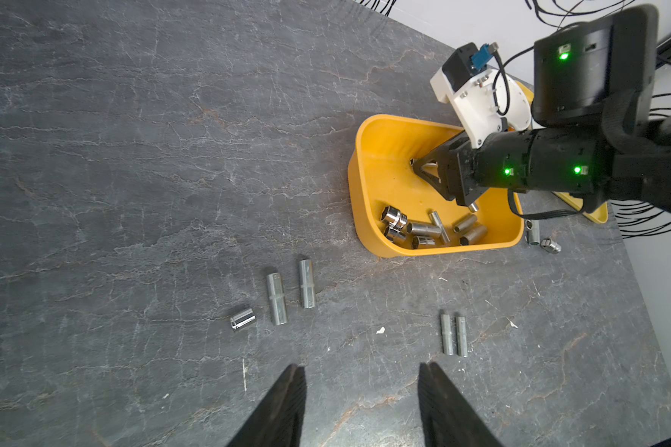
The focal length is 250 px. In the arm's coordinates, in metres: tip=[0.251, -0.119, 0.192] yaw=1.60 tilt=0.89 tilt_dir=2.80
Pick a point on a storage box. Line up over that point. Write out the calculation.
Storage box: pixel (374, 138)
Spot straight below the gripper: (286, 344)
Gap right in the image: about 0.085 m
Gap up in the image: about 0.232 m
Image right, in the arm's axes = (cos(yaw), sin(yaw)) = (cos(1.60), sin(1.60)) = (-0.029, 1.000)
Image up, in the arm's axes = (-sin(yaw), cos(yaw)) = (-1.000, -0.029)
Move = gap right * image right + gap up * image up = 0.085 * (-0.029, 1.000) + 0.232 * (-1.000, -0.029) = (-0.234, 0.078) m
New position = tip + move = (0.251, -0.119) + (-0.234, 0.078) = (0.017, -0.041) m
Distance to move = sqrt((-0.234)^2 + 0.078^2) = 0.247 m
Lined up before moving (within 0.02 m)? 0.247 >= 0.02, so no
